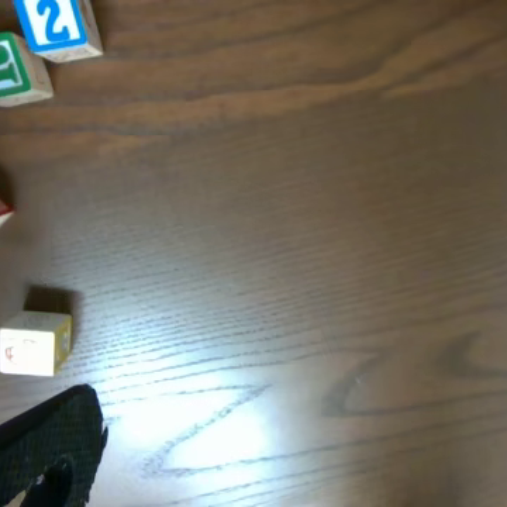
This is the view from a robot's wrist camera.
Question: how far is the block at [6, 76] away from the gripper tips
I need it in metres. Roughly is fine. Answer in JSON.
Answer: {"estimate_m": 0.25}

